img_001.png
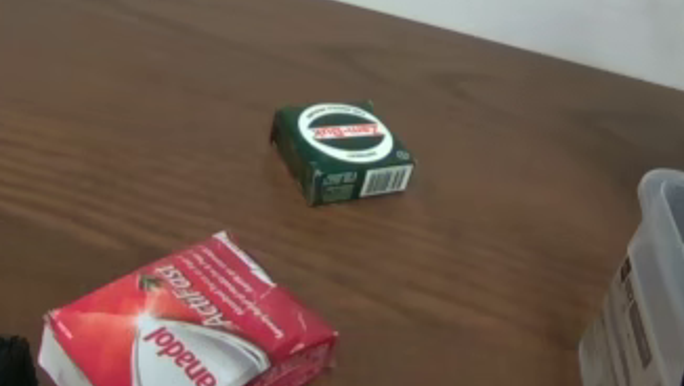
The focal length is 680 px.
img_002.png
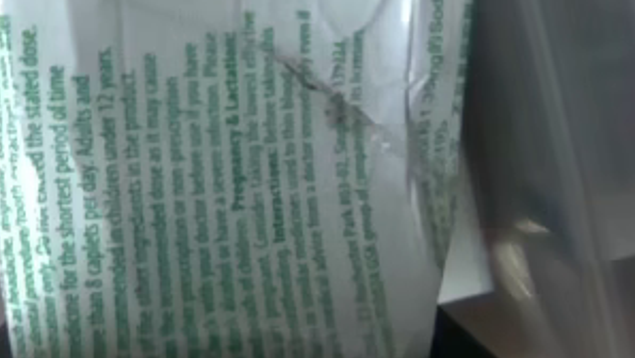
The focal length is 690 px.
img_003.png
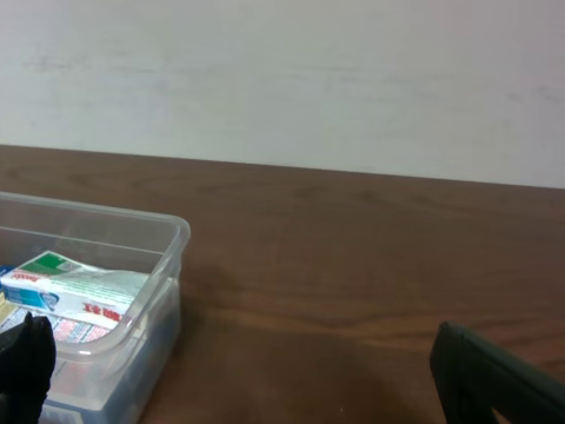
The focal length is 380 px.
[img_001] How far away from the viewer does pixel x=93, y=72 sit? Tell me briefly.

43.4 cm.

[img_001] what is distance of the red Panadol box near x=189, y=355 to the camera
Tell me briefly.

The red Panadol box near x=189, y=355 sits about 24.4 cm away.

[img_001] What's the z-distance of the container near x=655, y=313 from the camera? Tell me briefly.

I'd say 24.2 cm.

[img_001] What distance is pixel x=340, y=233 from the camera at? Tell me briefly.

36.6 cm or so.

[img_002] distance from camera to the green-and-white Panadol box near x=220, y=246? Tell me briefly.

Approximately 7.0 cm.

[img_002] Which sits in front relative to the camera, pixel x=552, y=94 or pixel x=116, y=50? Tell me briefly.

The closer one is pixel x=116, y=50.

